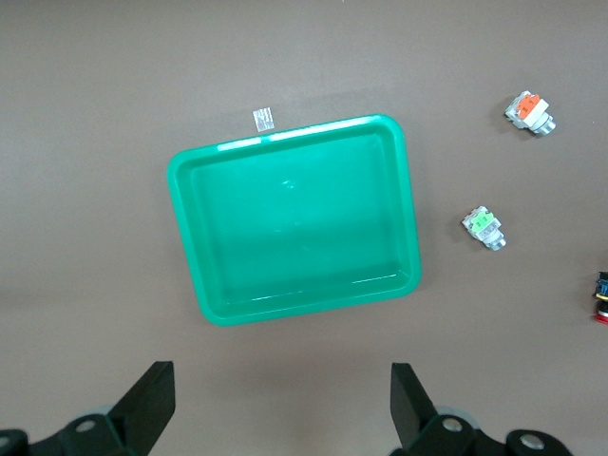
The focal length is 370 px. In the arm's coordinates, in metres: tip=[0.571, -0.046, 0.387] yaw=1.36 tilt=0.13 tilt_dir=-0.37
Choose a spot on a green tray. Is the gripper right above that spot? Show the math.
Green tray: pixel (285, 136)
Going straight down, the gripper lands at: (305, 216)
Error right in the picture ≈ -0.024 m
Error up in the picture ≈ 0.116 m
Picture right, in the arm's axes = (cos(yaw), sin(yaw)) = (cos(1.36), sin(1.36)) = (0.209, 0.978)
Picture up, in the arm's axes = (-sin(yaw), cos(yaw)) = (-0.978, 0.209)
Move = error right × picture right + error up × picture up = -0.024 × (0.209, 0.978) + 0.116 × (-0.978, 0.209) = (-0.118, 0.001) m
Goal = tip + move = (0.571, -0.046) + (-0.118, 0.001) = (0.453, -0.045) m
Length of the move = √((-0.118)² + 0.001²) = 0.118 m
Lined up (within 0.02 m)? 0.118 ≥ 0.02, so no
